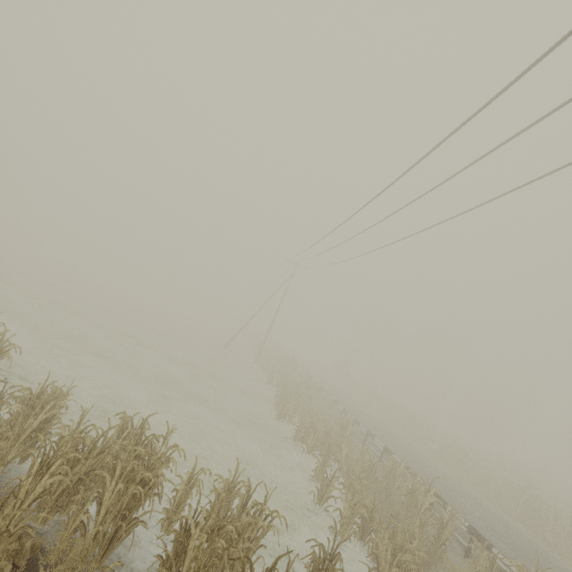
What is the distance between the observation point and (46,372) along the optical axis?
1092cm

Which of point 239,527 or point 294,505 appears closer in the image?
point 239,527

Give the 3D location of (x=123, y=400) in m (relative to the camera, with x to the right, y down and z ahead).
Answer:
(-6.66, 4.72, 11.75)

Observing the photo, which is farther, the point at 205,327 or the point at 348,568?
the point at 205,327

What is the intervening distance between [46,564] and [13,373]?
25.0ft

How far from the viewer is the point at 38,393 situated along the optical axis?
640 cm

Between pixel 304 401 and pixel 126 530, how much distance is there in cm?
1554

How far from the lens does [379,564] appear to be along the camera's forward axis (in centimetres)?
707

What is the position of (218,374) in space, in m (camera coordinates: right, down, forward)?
(-5.25, 6.92, 22.25)

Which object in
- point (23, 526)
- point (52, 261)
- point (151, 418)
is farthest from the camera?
point (52, 261)

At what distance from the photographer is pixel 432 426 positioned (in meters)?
33.8

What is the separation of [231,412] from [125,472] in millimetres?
11531

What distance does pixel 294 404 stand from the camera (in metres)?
16.6

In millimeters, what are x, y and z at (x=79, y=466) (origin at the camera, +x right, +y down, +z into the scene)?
(-3713, 3248, 5133)

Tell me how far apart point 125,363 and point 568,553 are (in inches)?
1011

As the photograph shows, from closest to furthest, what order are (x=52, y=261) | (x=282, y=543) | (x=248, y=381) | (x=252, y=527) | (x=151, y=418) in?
(x=252, y=527)
(x=282, y=543)
(x=151, y=418)
(x=248, y=381)
(x=52, y=261)

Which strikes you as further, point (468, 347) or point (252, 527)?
point (468, 347)

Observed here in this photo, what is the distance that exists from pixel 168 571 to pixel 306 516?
644cm

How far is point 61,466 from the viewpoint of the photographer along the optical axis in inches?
205
